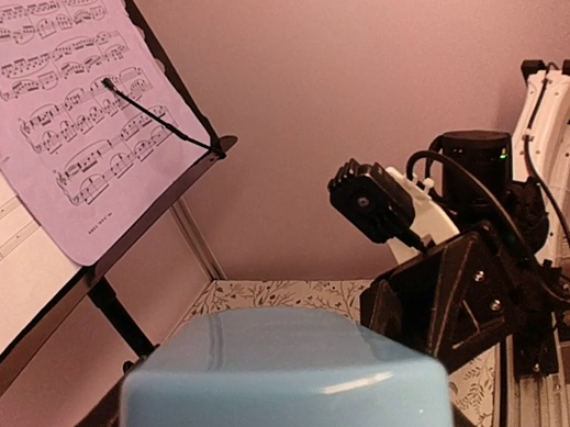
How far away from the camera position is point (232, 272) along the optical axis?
101.7 centimetres

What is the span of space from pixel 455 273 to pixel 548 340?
1.488 ft

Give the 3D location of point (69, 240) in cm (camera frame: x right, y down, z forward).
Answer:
(-14.3, 2.0, 22.1)

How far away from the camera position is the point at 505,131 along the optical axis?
562 millimetres

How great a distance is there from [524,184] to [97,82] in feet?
1.337

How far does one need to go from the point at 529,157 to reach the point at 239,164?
1.954 feet

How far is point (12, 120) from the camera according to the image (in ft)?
0.667

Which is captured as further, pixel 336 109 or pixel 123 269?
pixel 123 269

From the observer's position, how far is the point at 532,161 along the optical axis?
1.070 feet

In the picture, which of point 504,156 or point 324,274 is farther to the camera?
point 324,274

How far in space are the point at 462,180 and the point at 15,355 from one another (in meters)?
0.321

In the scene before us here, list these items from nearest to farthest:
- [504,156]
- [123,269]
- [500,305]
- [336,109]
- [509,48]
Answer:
1. [500,305]
2. [504,156]
3. [509,48]
4. [336,109]
5. [123,269]

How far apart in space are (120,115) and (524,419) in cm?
60.2

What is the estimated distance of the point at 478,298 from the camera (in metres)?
0.194

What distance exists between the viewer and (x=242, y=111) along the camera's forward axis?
732 mm

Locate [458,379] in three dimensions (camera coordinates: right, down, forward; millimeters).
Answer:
(265, 257, 496)

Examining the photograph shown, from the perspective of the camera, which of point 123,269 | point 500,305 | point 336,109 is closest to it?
point 500,305

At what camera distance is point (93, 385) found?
665 mm

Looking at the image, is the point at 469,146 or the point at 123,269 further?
the point at 123,269

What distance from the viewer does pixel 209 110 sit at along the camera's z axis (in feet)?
2.492

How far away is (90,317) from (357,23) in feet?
2.504

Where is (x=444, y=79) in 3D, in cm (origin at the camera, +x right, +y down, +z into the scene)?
(26.7, -21.9, 55.8)

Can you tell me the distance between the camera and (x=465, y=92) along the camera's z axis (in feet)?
1.823
